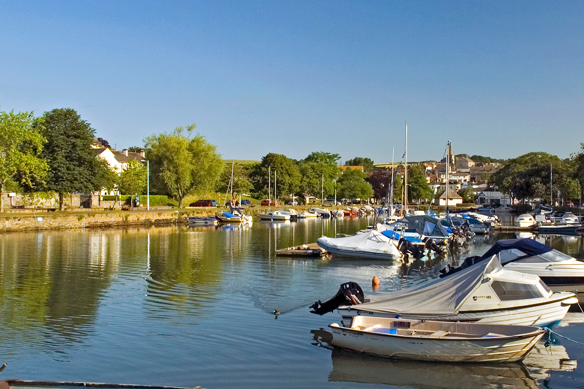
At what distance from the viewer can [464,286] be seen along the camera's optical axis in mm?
18552

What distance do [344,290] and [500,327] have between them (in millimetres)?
5144

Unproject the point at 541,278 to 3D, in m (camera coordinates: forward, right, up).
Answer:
(29.98, 11.42, -3.84)

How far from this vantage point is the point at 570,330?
69.3 feet

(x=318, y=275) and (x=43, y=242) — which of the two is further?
(x=43, y=242)

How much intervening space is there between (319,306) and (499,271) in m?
5.88

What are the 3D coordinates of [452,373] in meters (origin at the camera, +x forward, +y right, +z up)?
(15.50, 3.80, -4.24)

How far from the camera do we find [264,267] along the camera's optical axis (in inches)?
1553

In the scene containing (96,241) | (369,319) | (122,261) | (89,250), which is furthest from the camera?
(96,241)

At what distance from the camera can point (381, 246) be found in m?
45.2

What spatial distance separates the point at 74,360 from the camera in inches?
674

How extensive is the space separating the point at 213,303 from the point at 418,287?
9.83 metres

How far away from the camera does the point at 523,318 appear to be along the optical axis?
1863cm

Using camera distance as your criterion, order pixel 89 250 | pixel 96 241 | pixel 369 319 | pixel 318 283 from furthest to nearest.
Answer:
pixel 96 241, pixel 89 250, pixel 318 283, pixel 369 319

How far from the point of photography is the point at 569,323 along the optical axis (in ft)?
73.4

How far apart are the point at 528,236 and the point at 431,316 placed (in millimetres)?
47723

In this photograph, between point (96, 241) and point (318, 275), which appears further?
point (96, 241)

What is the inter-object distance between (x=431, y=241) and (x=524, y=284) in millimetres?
30802

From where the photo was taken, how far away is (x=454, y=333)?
17259 mm

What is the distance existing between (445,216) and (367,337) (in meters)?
54.9

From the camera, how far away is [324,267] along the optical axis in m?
40.1

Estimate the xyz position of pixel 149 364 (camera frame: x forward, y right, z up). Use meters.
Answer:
(16.67, -3.56, -4.24)

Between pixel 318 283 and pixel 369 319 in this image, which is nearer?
pixel 369 319
